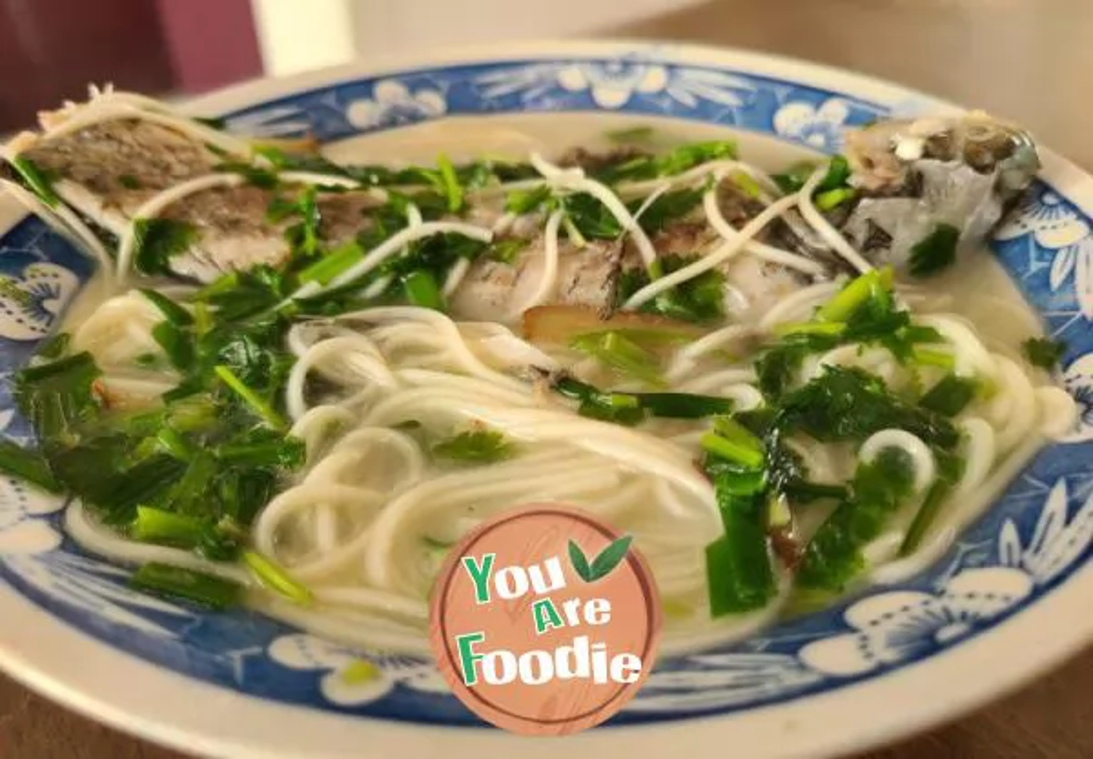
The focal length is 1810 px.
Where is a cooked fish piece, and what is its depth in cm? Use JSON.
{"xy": [166, 164], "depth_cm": 47.8}
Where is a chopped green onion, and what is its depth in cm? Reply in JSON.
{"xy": [738, 557], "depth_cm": 35.9}
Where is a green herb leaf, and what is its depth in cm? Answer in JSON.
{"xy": [858, 410], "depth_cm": 39.4}
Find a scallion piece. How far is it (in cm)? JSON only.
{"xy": [186, 585], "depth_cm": 35.5}
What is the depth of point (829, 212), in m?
0.45
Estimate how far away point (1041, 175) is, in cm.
46.4
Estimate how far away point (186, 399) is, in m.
0.41
